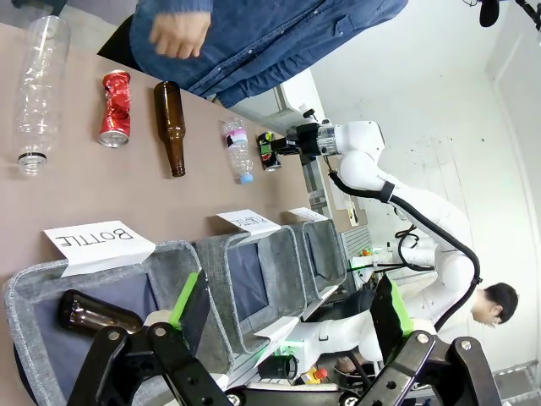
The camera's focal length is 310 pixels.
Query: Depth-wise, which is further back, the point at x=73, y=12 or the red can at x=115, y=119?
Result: point at x=73, y=12
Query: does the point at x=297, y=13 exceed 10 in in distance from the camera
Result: Yes
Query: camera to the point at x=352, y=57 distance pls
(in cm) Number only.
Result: 255.5
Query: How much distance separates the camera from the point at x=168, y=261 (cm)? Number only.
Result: 47.0
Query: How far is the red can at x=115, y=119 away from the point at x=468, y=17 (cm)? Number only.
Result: 289.9
